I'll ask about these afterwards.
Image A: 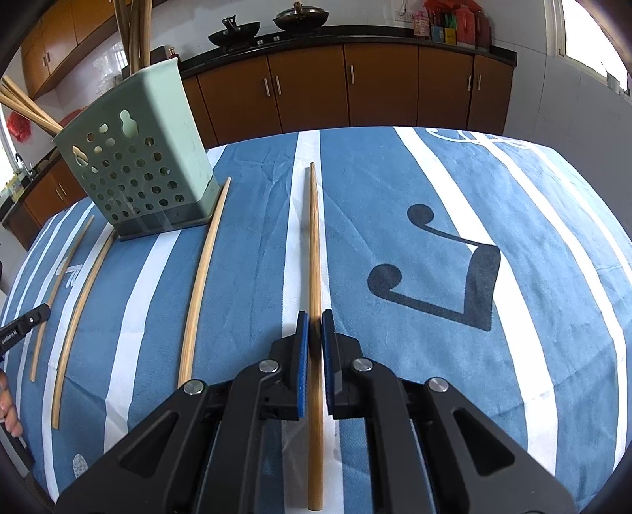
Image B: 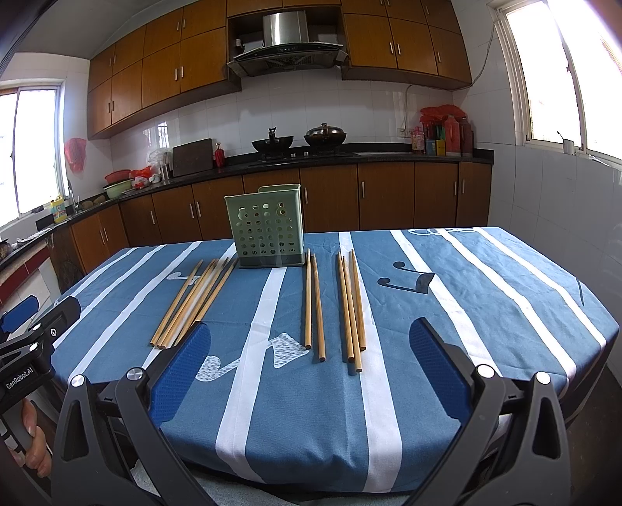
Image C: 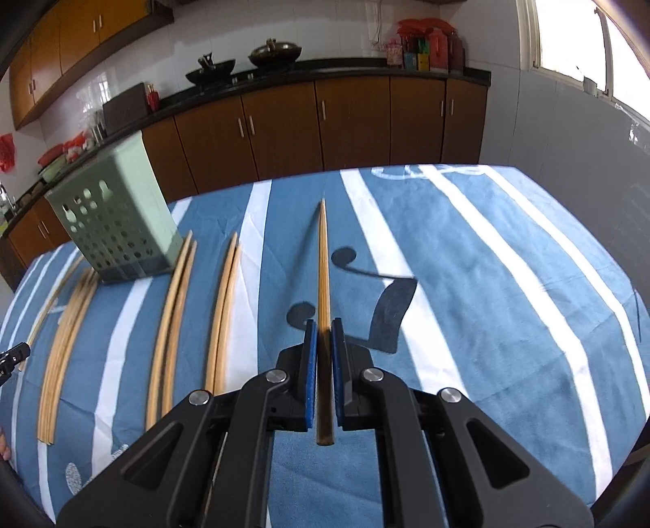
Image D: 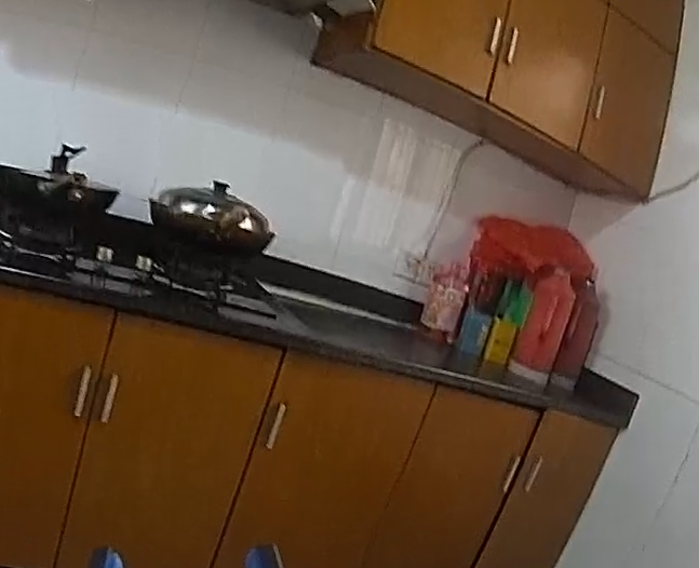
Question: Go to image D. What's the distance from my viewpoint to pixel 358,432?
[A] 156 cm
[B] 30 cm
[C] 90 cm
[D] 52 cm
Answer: A

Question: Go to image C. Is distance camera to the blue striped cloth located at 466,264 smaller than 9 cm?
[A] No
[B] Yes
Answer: A

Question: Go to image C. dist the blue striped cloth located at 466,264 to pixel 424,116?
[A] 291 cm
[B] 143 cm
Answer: B

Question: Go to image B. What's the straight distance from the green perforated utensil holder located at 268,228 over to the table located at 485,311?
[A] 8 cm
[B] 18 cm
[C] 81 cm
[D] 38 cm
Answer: D

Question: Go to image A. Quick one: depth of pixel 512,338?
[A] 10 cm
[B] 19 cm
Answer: A

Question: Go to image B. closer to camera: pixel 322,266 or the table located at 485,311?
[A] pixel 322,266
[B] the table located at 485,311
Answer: B

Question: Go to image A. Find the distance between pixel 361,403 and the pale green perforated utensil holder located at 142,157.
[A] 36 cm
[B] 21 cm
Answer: B

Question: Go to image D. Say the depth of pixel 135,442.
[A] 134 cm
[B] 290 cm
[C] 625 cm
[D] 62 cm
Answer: A

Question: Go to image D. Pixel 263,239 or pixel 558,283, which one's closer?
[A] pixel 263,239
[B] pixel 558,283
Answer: A

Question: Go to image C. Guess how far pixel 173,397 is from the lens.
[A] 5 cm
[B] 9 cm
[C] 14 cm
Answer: C

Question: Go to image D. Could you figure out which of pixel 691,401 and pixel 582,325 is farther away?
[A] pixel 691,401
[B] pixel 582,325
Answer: B

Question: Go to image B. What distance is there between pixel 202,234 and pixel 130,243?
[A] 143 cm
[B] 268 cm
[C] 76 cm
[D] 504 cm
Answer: C

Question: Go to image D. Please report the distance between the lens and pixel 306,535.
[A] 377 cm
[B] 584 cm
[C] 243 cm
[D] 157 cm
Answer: D

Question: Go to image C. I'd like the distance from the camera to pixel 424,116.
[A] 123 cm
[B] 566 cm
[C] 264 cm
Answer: A

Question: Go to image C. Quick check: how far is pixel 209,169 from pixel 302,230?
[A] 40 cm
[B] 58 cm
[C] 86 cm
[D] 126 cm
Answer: D

